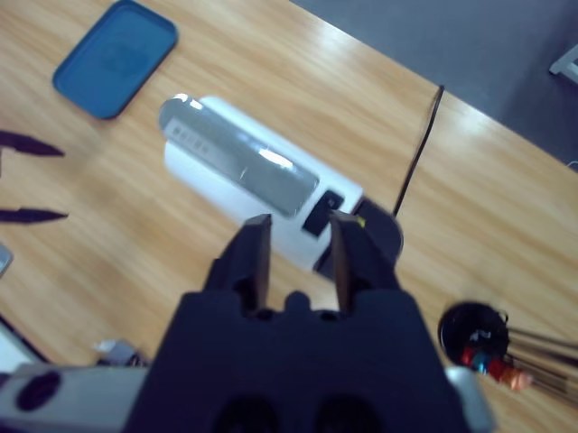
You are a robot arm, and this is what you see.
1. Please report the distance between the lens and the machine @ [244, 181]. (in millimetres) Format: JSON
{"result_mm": 255}
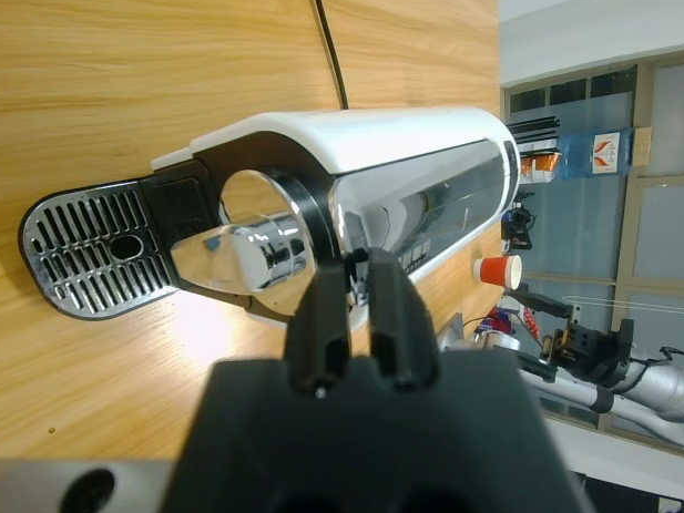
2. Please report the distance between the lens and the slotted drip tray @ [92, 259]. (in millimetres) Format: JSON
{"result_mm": 215}
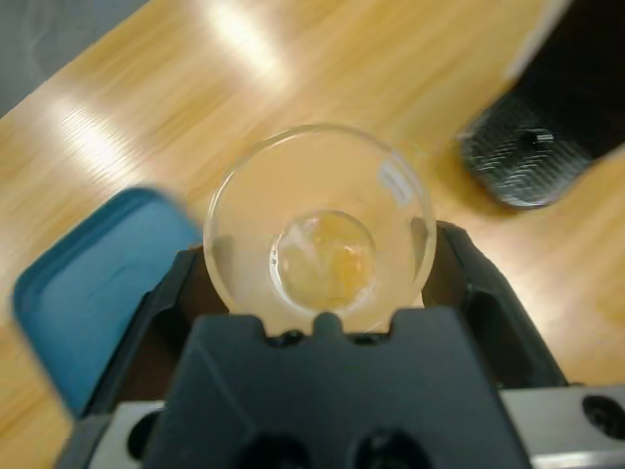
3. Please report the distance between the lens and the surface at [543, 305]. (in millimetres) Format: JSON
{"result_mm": 212}
